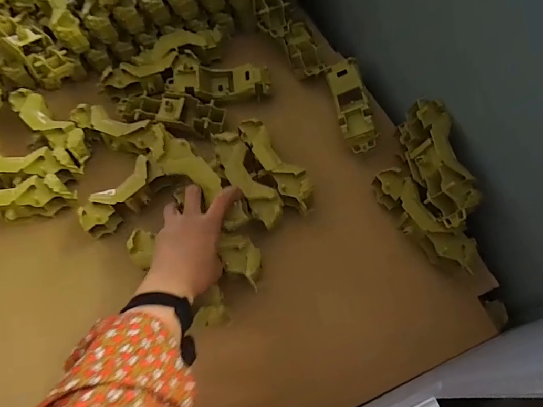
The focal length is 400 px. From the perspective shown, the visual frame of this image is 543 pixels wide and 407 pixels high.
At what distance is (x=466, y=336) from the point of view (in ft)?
1.761

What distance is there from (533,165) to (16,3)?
0.911m

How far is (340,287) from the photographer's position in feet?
2.085

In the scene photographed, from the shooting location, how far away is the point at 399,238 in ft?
1.958

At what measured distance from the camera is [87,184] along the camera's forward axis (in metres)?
0.609

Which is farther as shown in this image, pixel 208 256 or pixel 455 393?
pixel 455 393

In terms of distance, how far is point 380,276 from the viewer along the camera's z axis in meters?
0.608

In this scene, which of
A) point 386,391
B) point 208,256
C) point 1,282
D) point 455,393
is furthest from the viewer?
point 1,282

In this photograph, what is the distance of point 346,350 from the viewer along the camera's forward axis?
610 millimetres

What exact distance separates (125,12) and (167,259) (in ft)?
1.498

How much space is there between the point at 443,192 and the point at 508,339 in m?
0.200

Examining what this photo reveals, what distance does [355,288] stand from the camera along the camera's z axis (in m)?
0.625

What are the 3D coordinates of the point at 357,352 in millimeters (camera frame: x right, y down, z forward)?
(130, 225, 604)

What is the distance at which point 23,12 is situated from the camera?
2.432ft

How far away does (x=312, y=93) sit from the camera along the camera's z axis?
0.688 meters

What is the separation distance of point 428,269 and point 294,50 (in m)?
0.419

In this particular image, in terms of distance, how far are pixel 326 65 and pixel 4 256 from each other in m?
0.668

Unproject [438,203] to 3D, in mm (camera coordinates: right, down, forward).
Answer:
(213, 0, 510)

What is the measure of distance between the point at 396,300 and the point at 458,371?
4.68 inches

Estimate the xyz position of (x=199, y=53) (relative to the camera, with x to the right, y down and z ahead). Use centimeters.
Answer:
(-12.7, -26.5, 70.6)

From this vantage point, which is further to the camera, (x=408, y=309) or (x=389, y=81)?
(x=389, y=81)

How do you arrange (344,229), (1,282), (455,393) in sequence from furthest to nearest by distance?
(1,282) → (344,229) → (455,393)
